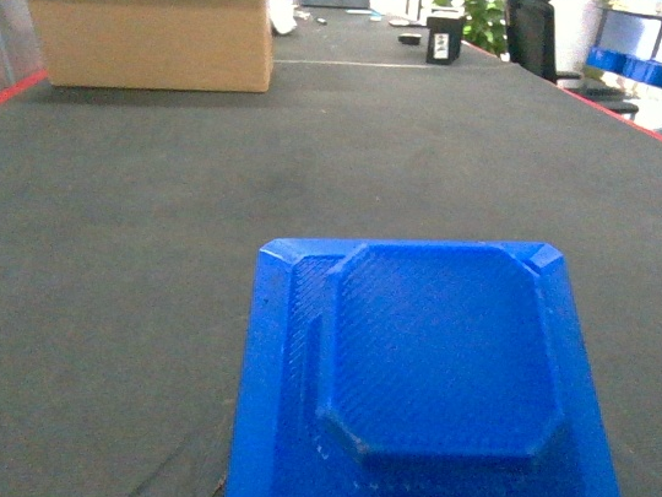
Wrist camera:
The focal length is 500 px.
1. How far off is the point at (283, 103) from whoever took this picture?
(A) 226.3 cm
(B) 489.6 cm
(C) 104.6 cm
(C) 104.6 cm
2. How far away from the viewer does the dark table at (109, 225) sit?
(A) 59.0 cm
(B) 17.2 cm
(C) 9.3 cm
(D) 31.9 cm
(A) 59.0 cm
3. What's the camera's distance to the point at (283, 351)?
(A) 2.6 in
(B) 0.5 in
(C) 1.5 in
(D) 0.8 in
(A) 2.6 in
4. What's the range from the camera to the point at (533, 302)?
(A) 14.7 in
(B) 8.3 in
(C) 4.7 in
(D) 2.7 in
(D) 2.7 in
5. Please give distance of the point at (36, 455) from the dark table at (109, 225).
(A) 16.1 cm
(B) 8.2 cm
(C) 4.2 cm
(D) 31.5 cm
(D) 31.5 cm
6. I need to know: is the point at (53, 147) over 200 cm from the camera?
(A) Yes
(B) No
(B) No
